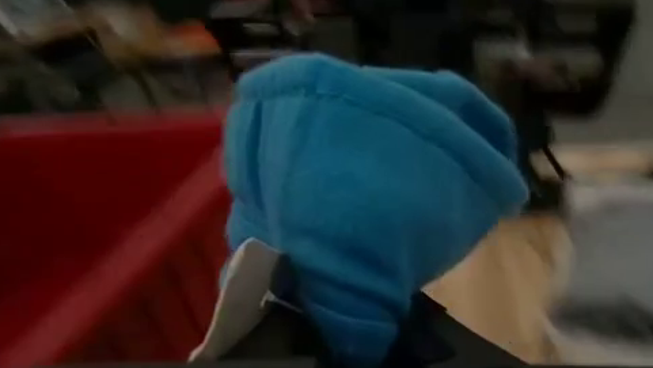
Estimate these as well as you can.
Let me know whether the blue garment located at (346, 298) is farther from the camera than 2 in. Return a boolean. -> true
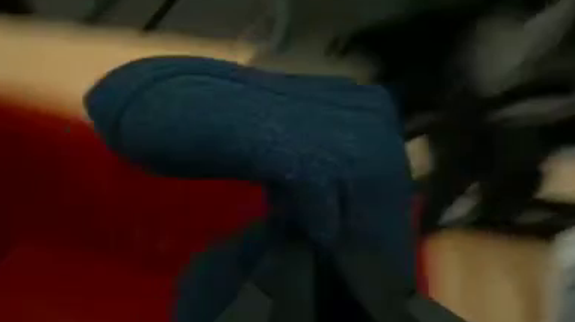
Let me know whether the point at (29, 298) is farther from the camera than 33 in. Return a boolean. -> false
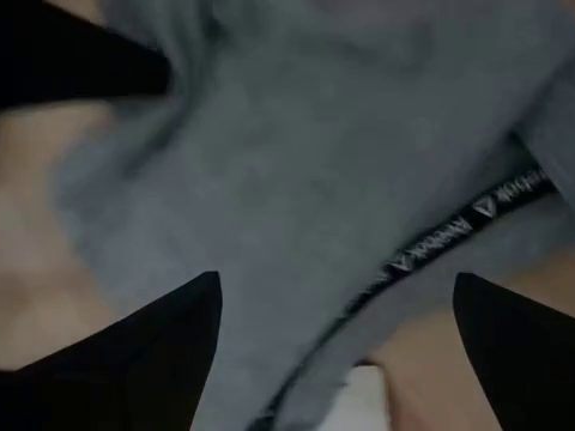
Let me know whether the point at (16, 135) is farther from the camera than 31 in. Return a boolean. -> false
